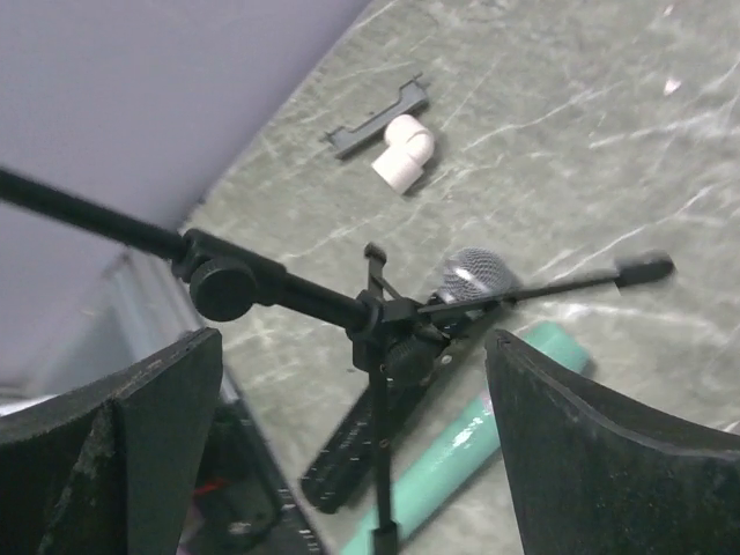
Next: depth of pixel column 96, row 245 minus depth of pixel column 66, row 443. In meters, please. Approximately 0.535 metres.
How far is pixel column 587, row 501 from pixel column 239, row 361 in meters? Approximately 0.451 metres.
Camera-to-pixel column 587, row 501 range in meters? Approximately 0.077 metres.
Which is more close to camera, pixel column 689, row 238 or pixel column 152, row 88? Pixel column 689, row 238.
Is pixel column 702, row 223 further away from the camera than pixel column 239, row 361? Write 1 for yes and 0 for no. 0
